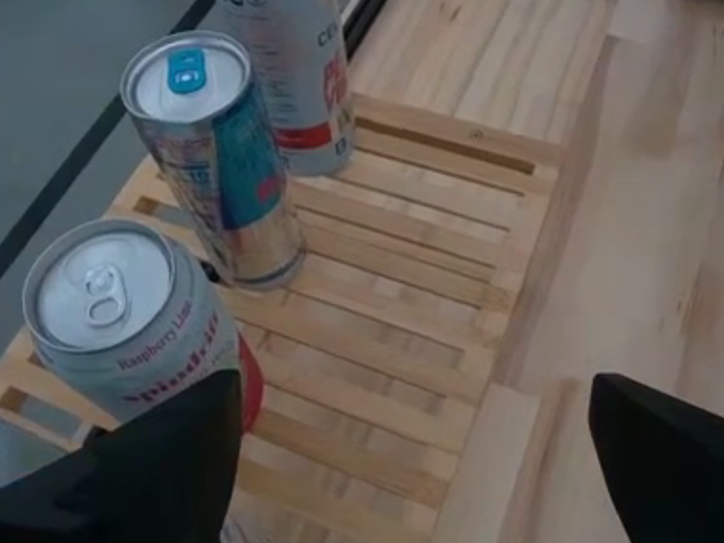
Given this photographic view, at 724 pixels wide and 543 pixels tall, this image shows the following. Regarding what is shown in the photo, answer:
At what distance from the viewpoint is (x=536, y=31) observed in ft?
2.199

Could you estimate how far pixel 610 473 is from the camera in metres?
0.099

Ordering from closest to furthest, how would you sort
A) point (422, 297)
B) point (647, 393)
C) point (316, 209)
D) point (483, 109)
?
point (647, 393) < point (422, 297) < point (316, 209) < point (483, 109)

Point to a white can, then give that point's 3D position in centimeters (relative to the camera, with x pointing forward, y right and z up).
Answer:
(287, 38), at (28.4, -3.3, 10.5)

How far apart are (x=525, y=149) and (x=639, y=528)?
31.6 centimetres

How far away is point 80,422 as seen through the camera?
32.3cm

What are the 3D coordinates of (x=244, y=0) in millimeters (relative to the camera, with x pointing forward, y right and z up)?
(268, -50, 115)

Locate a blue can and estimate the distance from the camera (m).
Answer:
[223,150], 0.245 m

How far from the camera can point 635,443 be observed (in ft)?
0.296

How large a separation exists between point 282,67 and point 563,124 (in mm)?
386

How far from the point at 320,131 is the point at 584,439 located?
0.295 metres

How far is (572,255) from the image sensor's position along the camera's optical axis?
20.78 inches

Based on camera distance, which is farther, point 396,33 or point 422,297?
point 396,33

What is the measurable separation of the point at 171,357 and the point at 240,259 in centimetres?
10.0

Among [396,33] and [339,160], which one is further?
[396,33]

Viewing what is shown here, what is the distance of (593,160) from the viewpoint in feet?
1.894

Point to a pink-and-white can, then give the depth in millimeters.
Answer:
(135, 335), 202 millimeters

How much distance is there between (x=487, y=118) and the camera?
0.614 meters

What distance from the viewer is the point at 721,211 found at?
1.766 ft

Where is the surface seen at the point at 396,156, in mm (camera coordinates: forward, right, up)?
(381, 21, 70)
